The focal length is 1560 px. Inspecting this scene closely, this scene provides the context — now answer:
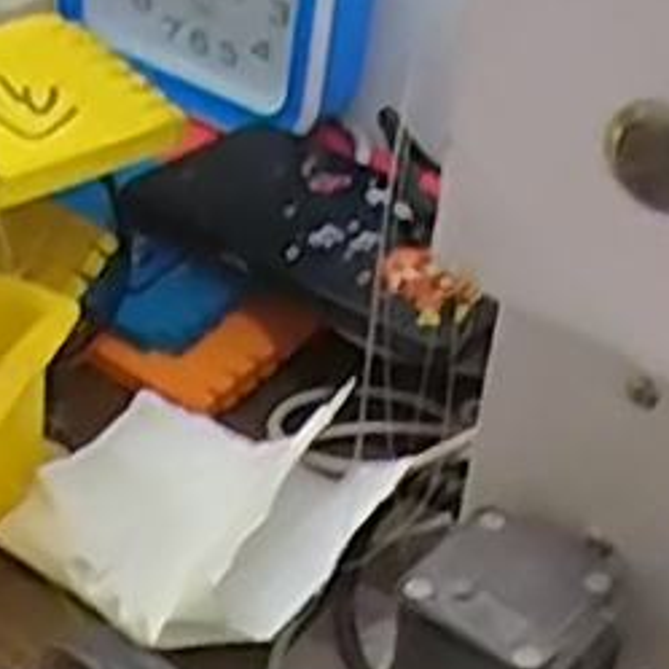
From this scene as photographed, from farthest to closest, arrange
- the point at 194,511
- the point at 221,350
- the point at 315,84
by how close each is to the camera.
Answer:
the point at 315,84 > the point at 221,350 > the point at 194,511

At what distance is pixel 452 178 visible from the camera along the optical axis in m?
0.316

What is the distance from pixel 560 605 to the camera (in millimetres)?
369

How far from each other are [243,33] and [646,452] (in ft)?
1.199

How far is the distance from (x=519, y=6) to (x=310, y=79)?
36.3 cm

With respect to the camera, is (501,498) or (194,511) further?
(194,511)

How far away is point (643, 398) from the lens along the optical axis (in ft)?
1.175

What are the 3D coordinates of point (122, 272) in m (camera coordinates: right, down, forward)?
(-0.080, -0.023, 0.588)

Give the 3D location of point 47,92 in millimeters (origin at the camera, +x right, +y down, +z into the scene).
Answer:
(-98, -82, 542)

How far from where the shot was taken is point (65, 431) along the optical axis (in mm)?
550

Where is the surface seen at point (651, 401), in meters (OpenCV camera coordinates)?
(0.072, 0.015, 0.358)

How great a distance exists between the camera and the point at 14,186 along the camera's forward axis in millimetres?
506

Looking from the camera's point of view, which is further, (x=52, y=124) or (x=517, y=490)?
(x=52, y=124)

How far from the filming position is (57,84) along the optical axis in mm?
545

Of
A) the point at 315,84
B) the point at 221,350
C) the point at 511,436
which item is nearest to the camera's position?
the point at 511,436

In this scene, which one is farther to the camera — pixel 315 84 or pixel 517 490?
pixel 315 84

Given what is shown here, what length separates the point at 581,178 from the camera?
0.976ft

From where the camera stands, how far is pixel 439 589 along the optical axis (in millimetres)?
370

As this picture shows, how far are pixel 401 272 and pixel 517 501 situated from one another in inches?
6.92

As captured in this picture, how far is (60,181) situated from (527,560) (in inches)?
8.88

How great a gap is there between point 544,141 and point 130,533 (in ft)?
0.829

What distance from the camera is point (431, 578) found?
37.3 centimetres

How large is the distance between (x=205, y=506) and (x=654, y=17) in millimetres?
282
